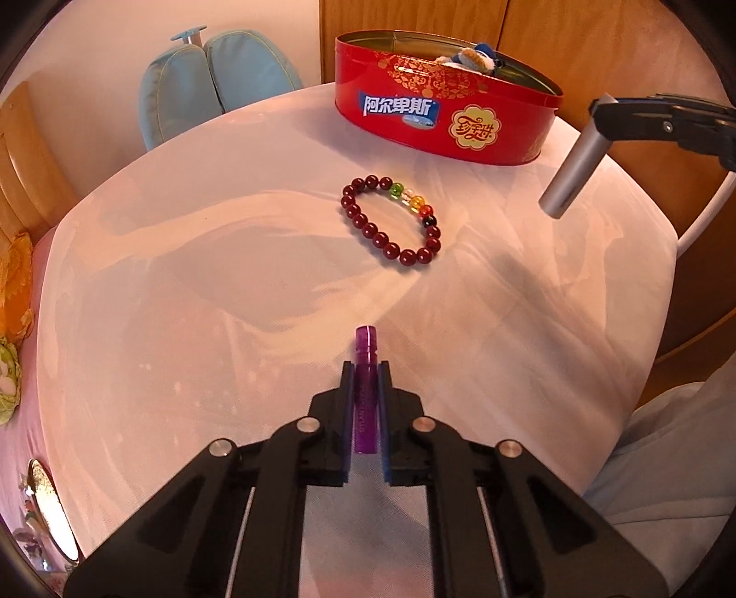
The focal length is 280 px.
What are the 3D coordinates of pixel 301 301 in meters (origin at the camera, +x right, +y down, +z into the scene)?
(-0.034, -0.001, 0.148)

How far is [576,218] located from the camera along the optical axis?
197 millimetres

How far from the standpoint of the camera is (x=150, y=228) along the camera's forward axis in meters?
0.174

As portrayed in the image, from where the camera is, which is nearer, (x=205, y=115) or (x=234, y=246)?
(x=234, y=246)

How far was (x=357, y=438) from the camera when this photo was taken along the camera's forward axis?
109 mm

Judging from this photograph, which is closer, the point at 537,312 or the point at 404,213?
the point at 537,312

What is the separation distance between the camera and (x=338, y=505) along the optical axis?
0.332 feet

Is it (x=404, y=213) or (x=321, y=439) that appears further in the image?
(x=404, y=213)

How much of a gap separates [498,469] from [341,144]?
0.251 metres

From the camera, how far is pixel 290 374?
0.426 ft

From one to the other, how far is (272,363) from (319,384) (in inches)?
1.03

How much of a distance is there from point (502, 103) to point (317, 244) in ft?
0.601

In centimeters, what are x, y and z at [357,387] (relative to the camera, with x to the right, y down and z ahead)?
(-0.4, 3.6, 11.6)

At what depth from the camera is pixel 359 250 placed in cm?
16.5

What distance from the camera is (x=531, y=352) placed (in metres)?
0.138

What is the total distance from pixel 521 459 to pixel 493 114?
232 mm

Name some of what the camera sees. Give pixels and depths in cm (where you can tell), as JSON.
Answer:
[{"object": "dark red bead bracelet", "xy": [391, 226]}, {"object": "slim purple tube", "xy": [365, 391], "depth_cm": 11.5}, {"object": "silver tube", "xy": [573, 172], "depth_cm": 10.1}, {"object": "tin", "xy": [437, 123], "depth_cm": 19.3}]

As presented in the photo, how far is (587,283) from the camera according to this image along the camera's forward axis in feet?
0.534
